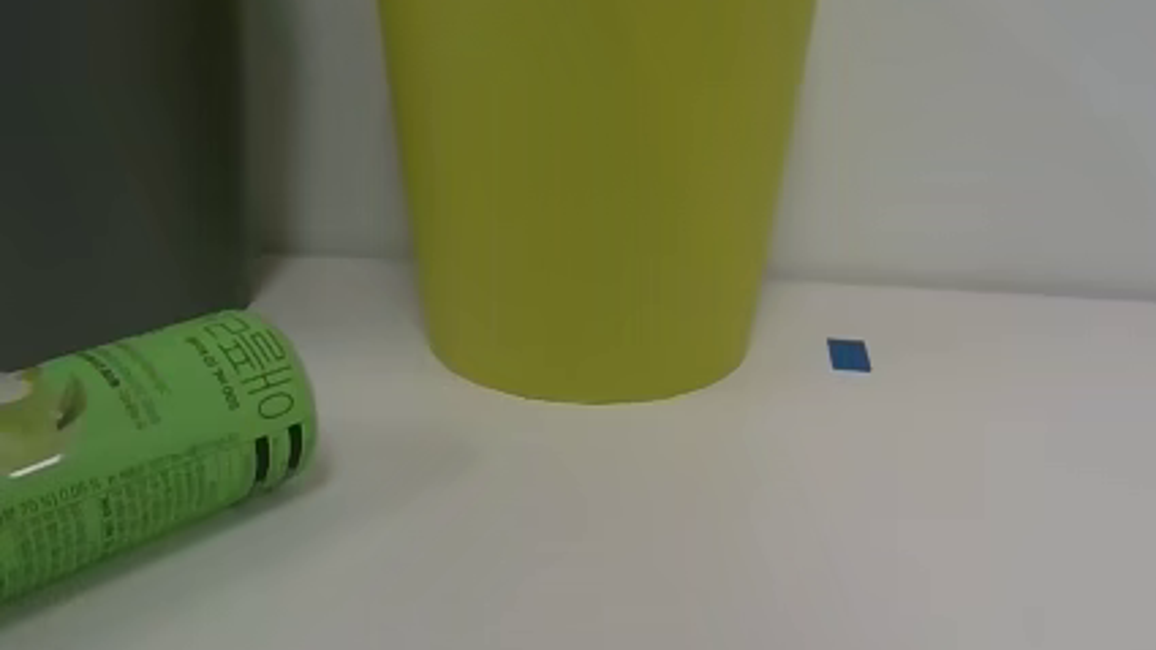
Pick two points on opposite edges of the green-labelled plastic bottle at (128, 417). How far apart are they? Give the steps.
Physical size ~ 6.1 cm
Opposite edges: (105, 347), (167, 533)
Size in pixels = sqrt((167 - 105)**2 + (533 - 347)**2) = 196 px
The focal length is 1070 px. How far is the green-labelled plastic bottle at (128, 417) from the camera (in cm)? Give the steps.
Depth = focal length * physical size / size in pixels = 1070 * 6.1 / 196 = 33.3 cm
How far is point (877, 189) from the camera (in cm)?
59.5
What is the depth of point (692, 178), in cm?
42.1
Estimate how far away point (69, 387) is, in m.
0.315
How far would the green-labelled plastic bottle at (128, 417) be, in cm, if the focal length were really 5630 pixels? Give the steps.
Depth = focal length * physical size / size in pixels = 5630 * 6.1 / 196 = 175.2 cm
